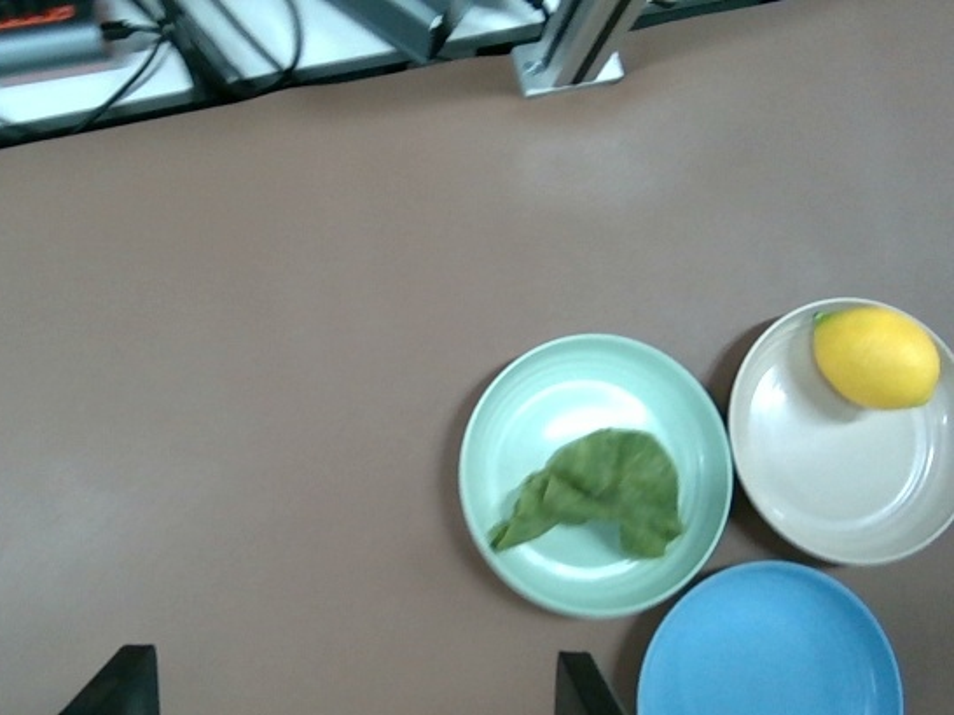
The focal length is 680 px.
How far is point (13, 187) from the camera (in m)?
0.484
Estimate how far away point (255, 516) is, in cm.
47.8
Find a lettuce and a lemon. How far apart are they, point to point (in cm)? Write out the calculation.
Lettuce: pixel (596, 493), depth: about 48.3 cm
Lemon: pixel (876, 355), depth: about 46.7 cm
Difference across the image: about 21.4 cm
Depth difference = 48.3 - 46.7 = 1.6 cm
Total distance = sqrt(difference across the image^2 + depth difference^2) = sqrt(21.4^2 + 1.6^2) = 21.5 cm
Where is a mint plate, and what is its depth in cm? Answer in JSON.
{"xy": [535, 422], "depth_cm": 49.5}
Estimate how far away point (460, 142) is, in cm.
51.6
